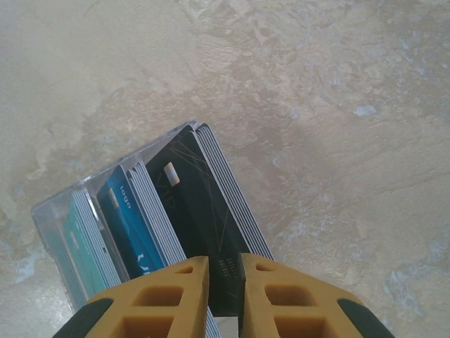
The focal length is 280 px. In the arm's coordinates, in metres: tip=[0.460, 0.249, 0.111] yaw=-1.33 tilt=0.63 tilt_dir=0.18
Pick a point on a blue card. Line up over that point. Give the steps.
Blue card: pixel (136, 246)
Where the gripper would land: (223, 257)
Offset right in the picture ≈ -0.041 m
Offset up in the picture ≈ 0.003 m
Picture right, in the arm's axes = (cos(yaw), sin(yaw)) = (cos(-1.33), sin(-1.33)) = (0.238, -0.971)
Picture up, in the arm's axes = (-sin(yaw), cos(yaw)) = (0.971, 0.238)
Move = offset right · picture right + offset up · picture up = -0.041 · (0.238, -0.971) + 0.003 · (0.971, 0.238) = (-0.007, 0.041) m
Goal = tip + move = (0.460, 0.249) + (-0.007, 0.041) = (0.453, 0.290) m
Length of the move = √((-0.007)² + 0.041²) = 0.042 m
Lined up already (within 0.02 m)? 0.042 ≥ 0.02, so no
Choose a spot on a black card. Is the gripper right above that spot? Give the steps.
Black card: pixel (202, 220)
Where the gripper would land: (223, 257)
Offset right in the picture ≈ -0.010 m
Offset up in the picture ≈ 0.016 m
Picture right, in the arm's axes = (cos(yaw), sin(yaw)) = (cos(-1.33), sin(-1.33)) = (0.238, -0.971)
Picture up, in the arm's axes = (-sin(yaw), cos(yaw)) = (0.971, 0.238)
Move = offset right · picture right + offset up · picture up = -0.010 · (0.238, -0.971) + 0.016 · (0.971, 0.238) = (0.013, 0.014) m
Goal = tip + move = (0.460, 0.249) + (0.013, 0.014) = (0.473, 0.263) m
Length of the move = √(0.013² + 0.014²) = 0.019 m
Lined up (within 0.02 m)? 0.019 < 0.02, so yes
